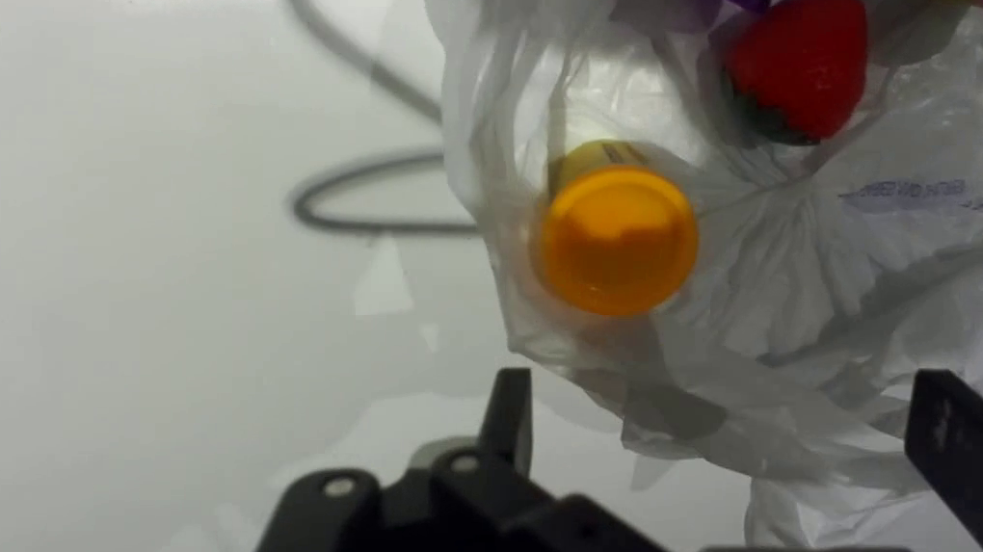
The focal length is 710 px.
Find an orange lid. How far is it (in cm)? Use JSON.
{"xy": [619, 237], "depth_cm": 22.7}
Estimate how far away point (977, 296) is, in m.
0.291
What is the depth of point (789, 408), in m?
0.239
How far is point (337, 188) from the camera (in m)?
0.265
